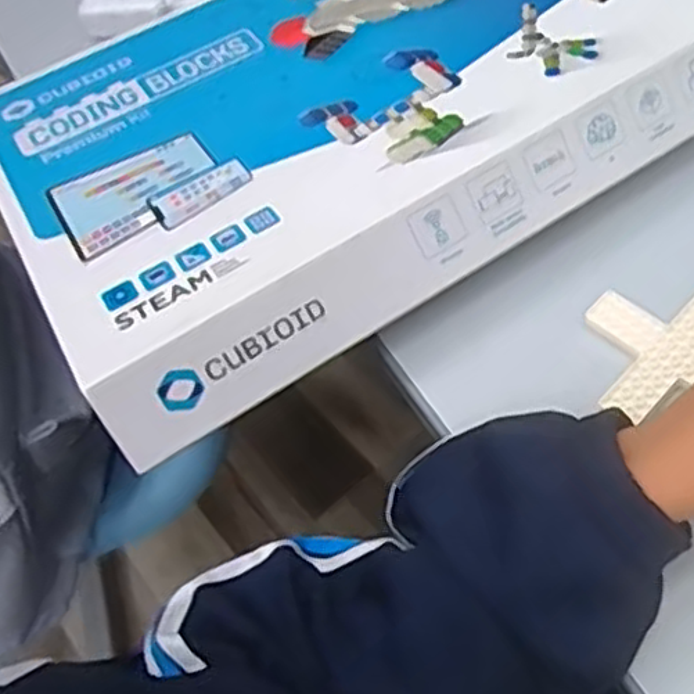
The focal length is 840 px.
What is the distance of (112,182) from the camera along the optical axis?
1.663ft

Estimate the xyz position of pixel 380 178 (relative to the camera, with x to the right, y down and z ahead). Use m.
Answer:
(0.019, -0.093, 0.455)

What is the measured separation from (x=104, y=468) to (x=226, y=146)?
350 mm

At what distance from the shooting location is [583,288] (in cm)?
48.3

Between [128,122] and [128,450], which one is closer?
[128,450]

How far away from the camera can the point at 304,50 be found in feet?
1.820

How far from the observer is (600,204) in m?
0.504

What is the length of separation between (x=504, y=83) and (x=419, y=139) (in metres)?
0.066

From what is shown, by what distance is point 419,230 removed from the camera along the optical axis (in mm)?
441

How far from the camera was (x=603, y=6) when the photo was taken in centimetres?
51.3

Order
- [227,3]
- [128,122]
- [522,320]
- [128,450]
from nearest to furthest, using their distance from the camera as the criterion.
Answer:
[128,450]
[522,320]
[128,122]
[227,3]

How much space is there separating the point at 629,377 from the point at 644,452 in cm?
9.9

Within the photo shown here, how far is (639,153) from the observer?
1.549 ft

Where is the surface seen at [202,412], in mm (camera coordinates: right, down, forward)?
(-68, 30, 431)

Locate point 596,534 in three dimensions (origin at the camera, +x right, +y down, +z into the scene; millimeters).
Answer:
(99, 73, 328)

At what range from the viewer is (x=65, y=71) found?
1.931ft

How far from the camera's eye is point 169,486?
77.9 centimetres

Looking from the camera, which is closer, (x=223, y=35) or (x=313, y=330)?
(x=313, y=330)

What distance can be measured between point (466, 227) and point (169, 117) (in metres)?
0.213

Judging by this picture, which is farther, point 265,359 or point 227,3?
point 227,3

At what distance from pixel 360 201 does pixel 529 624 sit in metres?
0.225

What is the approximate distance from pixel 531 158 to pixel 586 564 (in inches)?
8.90

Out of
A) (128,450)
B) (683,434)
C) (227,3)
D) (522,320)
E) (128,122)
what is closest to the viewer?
(683,434)
